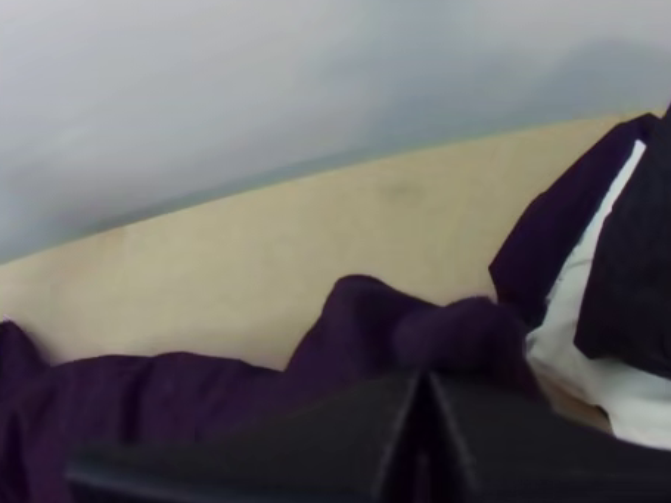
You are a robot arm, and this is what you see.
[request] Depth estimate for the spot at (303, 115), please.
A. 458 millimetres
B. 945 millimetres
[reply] A. 458 millimetres
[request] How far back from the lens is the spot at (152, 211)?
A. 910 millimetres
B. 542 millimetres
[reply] B. 542 millimetres
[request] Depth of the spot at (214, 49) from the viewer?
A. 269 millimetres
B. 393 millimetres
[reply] B. 393 millimetres
